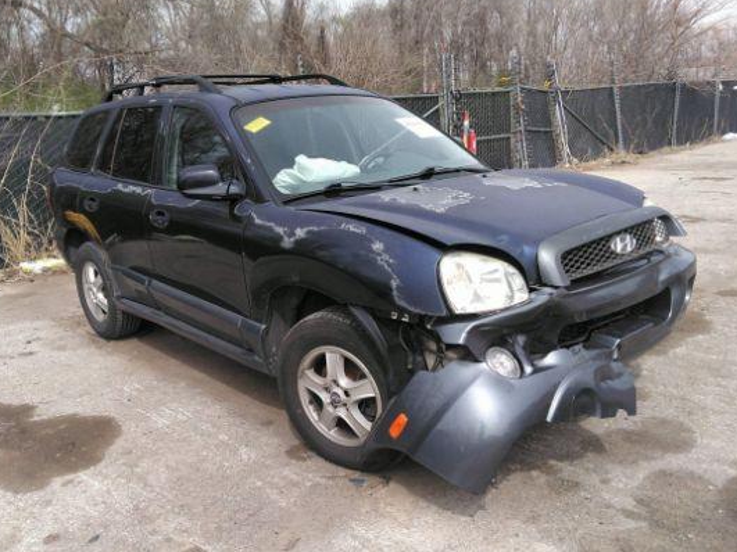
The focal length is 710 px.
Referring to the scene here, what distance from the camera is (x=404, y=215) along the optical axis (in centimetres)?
309

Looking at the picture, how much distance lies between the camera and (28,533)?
2.97m

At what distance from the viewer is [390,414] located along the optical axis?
2849mm

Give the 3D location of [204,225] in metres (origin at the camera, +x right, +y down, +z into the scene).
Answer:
(-0.89, -0.28, 3.86)

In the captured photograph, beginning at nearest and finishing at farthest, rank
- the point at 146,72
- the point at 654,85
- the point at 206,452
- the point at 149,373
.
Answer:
the point at 206,452, the point at 149,373, the point at 146,72, the point at 654,85

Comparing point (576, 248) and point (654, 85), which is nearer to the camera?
point (576, 248)

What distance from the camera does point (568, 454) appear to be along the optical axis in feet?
11.1

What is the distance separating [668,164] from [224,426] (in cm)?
1431

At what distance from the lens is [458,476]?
2646mm

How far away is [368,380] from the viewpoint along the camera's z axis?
3.05 m

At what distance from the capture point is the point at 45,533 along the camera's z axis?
2.96 metres

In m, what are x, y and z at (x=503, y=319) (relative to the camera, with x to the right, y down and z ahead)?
(0.51, 0.17, 2.73)

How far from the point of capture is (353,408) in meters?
3.16

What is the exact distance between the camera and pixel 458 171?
4061 millimetres

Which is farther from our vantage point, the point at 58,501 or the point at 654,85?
the point at 654,85

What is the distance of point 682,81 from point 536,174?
1857 centimetres

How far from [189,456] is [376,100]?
8.00ft

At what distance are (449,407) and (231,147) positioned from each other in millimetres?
1883

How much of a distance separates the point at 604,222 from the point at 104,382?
326 centimetres

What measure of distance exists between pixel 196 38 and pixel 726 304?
1172 cm

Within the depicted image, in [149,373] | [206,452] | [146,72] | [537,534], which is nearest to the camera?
[537,534]

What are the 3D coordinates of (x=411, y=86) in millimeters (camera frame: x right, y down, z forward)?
(975, -4318, 16393)
